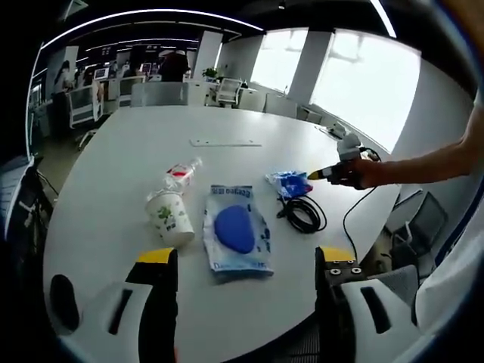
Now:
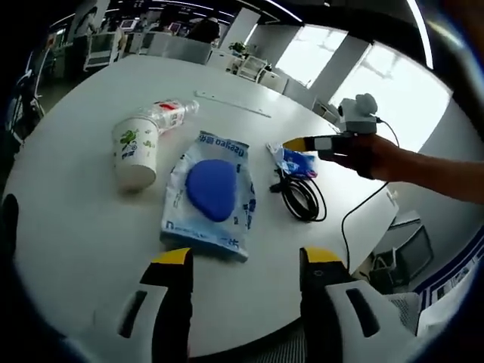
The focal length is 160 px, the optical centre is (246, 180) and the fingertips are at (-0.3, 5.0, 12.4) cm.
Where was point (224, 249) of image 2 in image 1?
[256, 271]
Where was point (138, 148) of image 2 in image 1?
[177, 220]
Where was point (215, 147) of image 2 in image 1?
[226, 196]
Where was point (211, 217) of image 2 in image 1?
[241, 251]
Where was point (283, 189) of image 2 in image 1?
[288, 214]
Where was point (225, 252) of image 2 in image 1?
[257, 272]
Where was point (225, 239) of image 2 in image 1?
[255, 264]
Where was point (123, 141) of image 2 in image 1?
[162, 216]
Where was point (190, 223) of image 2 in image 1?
[228, 260]
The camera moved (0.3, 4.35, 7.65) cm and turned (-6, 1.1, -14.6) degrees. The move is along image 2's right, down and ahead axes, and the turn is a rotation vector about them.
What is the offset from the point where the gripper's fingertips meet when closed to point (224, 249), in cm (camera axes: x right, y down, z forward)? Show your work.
In image 1: (256, 271)
Lens distortion: too large to triangulate
Depth by eye ≈ 16.3 cm
Right of the camera ≈ -2.5 cm
Down from the camera ≈ 7.6 cm
From the fingertips = (right, down, depth) − fingertips = (-2.5, 7.6, 16.3) − (-0.3, 5.0, 12.4) = (-2.2, 2.6, 3.9) cm
Between the fingers? no
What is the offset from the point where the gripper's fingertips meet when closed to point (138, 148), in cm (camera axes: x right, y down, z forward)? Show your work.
In image 1: (177, 220)
Lens distortion: too large to triangulate
Depth by eye ≈ 14.9 cm
Right of the camera ≈ -12.2 cm
Down from the camera ≈ -3.6 cm
From the fingertips = (right, down, depth) − fingertips = (-12.2, -3.6, 14.9) − (-0.3, 5.0, 12.4) = (-11.9, -8.6, 2.5) cm
Between the fingers? no
